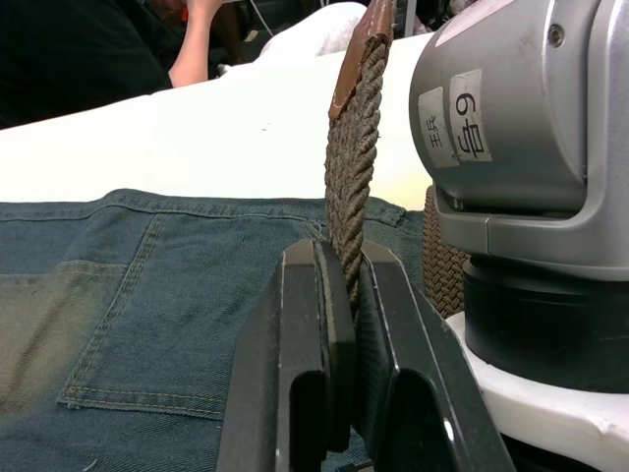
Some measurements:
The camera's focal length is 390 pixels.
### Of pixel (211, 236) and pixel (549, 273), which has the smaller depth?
Pixel (211, 236) and pixel (549, 273) differ in depth, and the closer of them is pixel (549, 273).

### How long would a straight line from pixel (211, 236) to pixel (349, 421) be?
The actual distance between pixel (211, 236) and pixel (349, 421) is close to 25.7 cm.

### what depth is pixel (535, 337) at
The distance from the camera to pixel (535, 337) is 8.8 cm.

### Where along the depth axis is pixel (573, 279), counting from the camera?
In this image, the depth of pixel (573, 279) is roughly 8.3 cm.

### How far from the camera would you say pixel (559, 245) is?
Pixel (559, 245) is at a depth of 8.1 cm.

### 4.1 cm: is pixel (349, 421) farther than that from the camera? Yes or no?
Yes.

